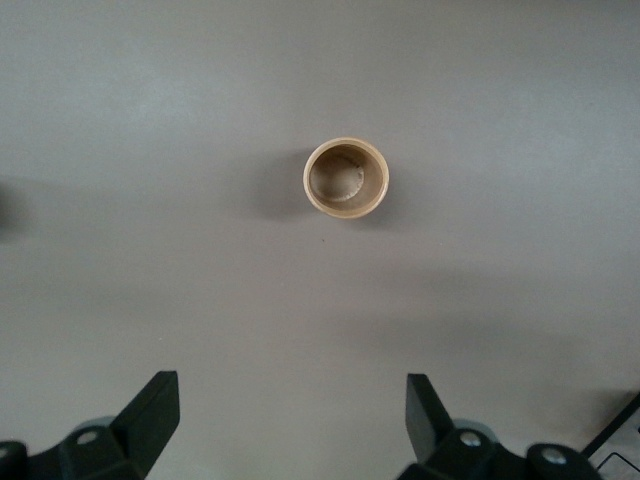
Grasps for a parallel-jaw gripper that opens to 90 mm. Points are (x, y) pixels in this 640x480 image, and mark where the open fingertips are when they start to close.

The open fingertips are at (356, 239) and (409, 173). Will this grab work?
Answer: No

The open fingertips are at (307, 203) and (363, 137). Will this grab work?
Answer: Yes

